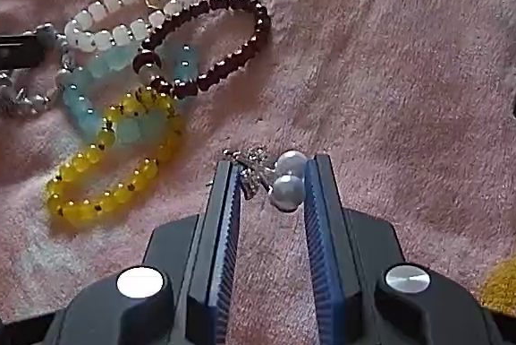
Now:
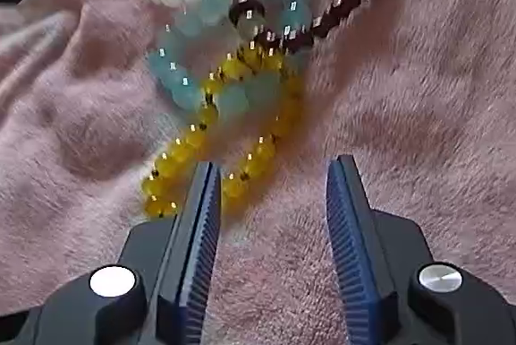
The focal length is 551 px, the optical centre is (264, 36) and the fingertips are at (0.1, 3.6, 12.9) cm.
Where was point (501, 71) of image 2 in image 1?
[341, 127]
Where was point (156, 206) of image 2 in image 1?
[56, 203]
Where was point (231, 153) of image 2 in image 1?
[121, 169]
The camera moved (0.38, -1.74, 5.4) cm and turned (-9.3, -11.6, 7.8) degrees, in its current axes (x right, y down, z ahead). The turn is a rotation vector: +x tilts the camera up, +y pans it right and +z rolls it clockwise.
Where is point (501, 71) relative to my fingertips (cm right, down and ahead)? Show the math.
Match in image 1: (341, 127)
Lens distortion: large, but it has little effect on this depth
Without the rotation = (341, 127) rotated by (9.3, 11.6, -7.8) degrees = (464, 20)
Parallax in y = 20 - 71 = -51 px
Pixels from centre = 20 - 36 = -16 px
Depth = (focal length × move down - pixels from centre × move ahead) / parallax = (551 × (-1.74) - (-16) × 5.4) / (-51) = (-958.74 - (-86.4)) / (-51) = -872.34 / (-51) = 17.1 cm
Right of the camera ≈ 7.9 cm
Down from the camera ≈ 1.1 cm
From the fingertips = (right, down, depth) - fingertips = (7.9, 1.1, 17.1) - (0.1, 3.6, 12.9) = (7.8, -2.5, 4.2) cm
If I closed now, would that point be between the fingertips? no
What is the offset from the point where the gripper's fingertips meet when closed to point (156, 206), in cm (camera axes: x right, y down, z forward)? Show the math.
Match in image 1: (56, 203)
Lens distortion: too large to triangulate
Depth by eye ≈ 19.1 cm
Right of the camera ≈ -3.9 cm
Down from the camera ≈ 6.2 cm
From the fingertips = (right, down, depth) - fingertips = (-3.9, 6.2, 19.1) - (0.1, 3.6, 12.9) = (-4.0, 2.6, 6.2) cm
If I closed now, would that point be between the fingertips? no
